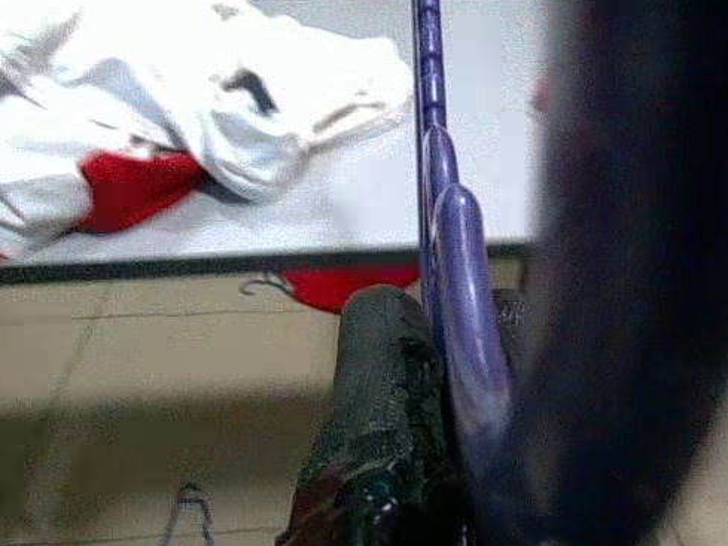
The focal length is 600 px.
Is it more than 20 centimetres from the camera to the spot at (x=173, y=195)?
Yes
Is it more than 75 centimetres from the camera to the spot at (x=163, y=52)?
No
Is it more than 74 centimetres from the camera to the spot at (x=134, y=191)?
No
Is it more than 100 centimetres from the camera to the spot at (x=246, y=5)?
No
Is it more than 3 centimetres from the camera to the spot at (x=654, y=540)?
Yes
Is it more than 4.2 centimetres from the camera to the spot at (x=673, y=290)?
Yes
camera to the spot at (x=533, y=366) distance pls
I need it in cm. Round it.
7 centimetres
